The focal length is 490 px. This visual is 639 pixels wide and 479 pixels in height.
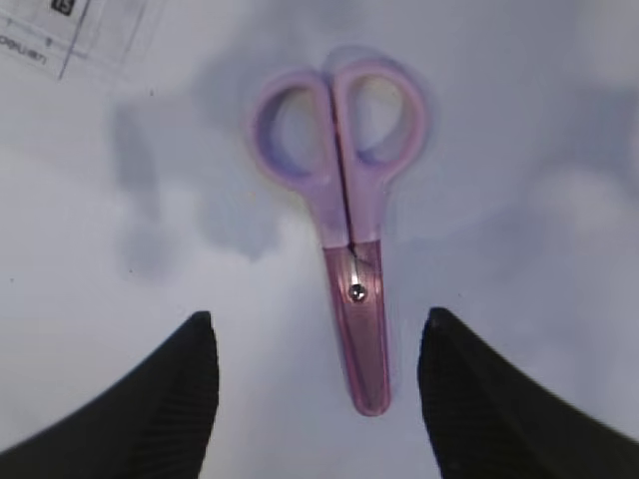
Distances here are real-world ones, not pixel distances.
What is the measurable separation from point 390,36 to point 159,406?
0.366 feet

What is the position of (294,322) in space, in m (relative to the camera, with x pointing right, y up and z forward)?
(-0.009, -0.035, 0.169)

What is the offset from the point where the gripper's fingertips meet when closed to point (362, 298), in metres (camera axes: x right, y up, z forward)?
(0.015, 0.000, 0.041)

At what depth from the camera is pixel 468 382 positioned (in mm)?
88

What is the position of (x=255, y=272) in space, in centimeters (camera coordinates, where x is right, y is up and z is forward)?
(-2.2, -1.7, 16.2)

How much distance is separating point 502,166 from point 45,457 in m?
0.137

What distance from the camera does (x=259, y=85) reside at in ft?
0.466

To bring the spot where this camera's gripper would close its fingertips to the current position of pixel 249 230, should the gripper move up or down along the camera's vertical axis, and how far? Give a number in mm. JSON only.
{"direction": "up", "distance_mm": 23}

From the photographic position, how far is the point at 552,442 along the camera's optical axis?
0.219 feet

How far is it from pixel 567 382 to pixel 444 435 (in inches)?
4.12

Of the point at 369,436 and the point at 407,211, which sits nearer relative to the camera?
the point at 407,211

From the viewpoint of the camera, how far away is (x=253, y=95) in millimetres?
143

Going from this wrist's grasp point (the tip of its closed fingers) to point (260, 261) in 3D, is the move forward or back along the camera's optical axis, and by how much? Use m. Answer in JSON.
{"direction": "forward", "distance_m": 0.040}

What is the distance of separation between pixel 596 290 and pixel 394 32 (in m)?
0.111

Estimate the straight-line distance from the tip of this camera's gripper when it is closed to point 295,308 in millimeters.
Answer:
47

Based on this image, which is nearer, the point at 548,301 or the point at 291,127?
the point at 291,127

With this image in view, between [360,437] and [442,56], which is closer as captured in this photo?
[442,56]

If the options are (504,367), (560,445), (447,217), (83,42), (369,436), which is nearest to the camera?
(560,445)

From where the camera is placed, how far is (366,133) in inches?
5.80

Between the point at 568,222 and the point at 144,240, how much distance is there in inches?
5.39

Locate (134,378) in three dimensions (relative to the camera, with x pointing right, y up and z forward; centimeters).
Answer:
(-3.3, -2.8, 8.6)

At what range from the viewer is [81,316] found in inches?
6.50

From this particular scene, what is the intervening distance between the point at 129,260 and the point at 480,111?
0.392 feet

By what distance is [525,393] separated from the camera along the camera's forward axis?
8.1cm

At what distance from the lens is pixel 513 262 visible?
16.4 centimetres

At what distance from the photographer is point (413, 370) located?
0.178m

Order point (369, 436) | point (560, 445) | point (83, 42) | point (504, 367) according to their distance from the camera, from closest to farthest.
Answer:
point (560, 445) → point (504, 367) → point (83, 42) → point (369, 436)
